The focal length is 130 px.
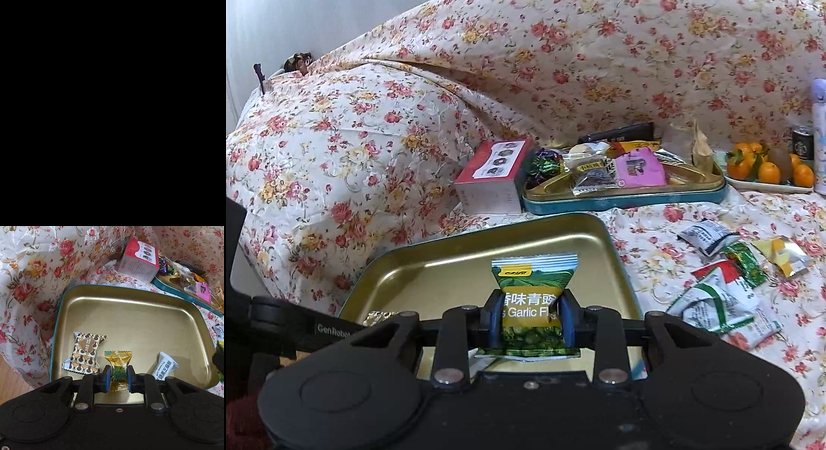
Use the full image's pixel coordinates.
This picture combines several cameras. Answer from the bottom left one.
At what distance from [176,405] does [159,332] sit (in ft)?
0.681

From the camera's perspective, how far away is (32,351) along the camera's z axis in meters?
0.155

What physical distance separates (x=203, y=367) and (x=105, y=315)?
238mm

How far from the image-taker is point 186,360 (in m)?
0.228

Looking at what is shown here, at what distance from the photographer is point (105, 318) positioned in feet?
0.773

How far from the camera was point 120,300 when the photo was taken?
0.261m

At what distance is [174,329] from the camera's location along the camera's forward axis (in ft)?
0.852

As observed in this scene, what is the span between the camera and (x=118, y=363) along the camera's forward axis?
14.8 centimetres

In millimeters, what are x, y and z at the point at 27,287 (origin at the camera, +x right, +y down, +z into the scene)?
(-99, -57, 117)

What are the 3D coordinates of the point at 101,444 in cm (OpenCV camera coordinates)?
(-0.5, 4.1, 3.7)

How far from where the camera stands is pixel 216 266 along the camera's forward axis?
0.317m

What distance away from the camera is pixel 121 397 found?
177 millimetres

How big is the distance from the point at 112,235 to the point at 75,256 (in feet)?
0.466

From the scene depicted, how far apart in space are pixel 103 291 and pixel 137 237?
0.286m

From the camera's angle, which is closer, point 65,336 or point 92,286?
point 65,336

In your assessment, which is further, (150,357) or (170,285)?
(170,285)

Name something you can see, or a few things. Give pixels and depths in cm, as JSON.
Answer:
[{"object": "gold-and-green wrapped candy", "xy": [117, 368], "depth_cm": 14.5}, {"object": "white sachet", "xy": [164, 367], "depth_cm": 18.4}, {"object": "gold tray", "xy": [135, 308], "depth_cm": 26.2}, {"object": "brown-patterned snack packet", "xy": [83, 353], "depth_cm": 16.9}]

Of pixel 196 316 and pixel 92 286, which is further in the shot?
pixel 196 316
